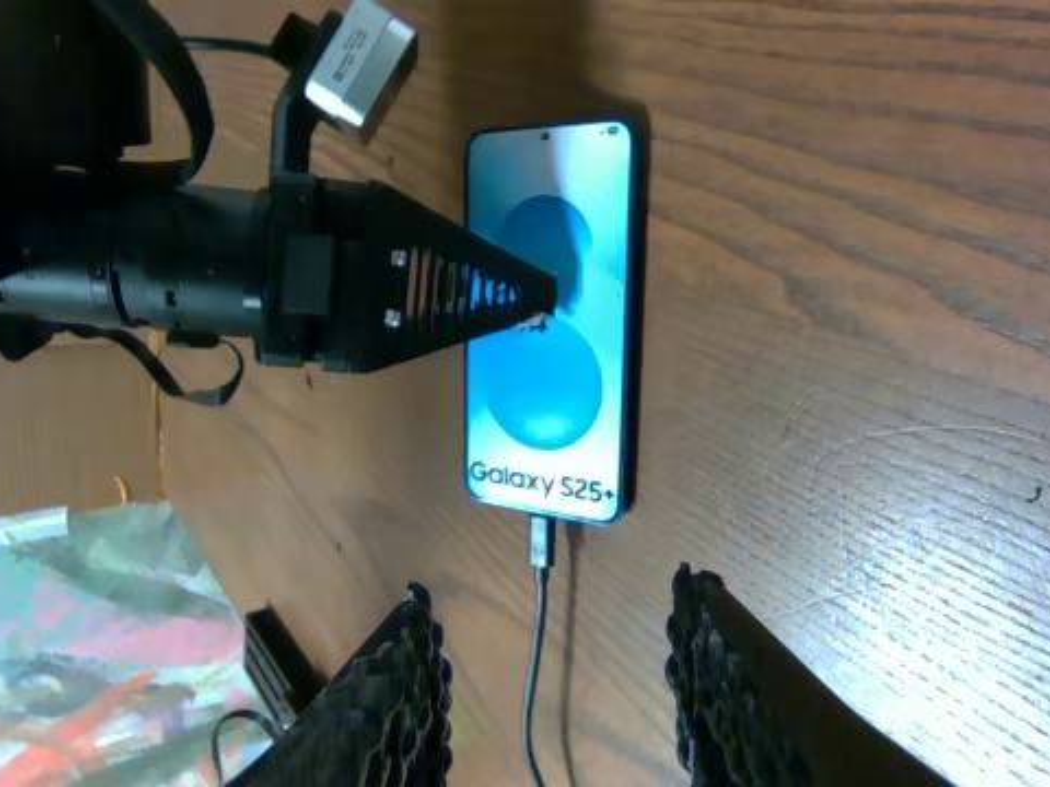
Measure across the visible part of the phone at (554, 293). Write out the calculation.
Actual span: about 15.9 cm
Opposite edges: (552, 514), (556, 125)
Span in the image = sqrt((556 - 552)^2 + (514 - 125)^2) = 389 px
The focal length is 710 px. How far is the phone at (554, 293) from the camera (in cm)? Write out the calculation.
Depth = focal length * actual span / span in the image = 710 * 15.9 / 389 = 29.0 cm
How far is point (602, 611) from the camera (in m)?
0.305
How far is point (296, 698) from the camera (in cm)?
53.7
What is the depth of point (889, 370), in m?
0.205
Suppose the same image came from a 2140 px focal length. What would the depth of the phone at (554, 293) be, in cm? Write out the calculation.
Depth = focal length * actual span / span in the image = 2140 * 15.9 / 389 = 87.5 cm
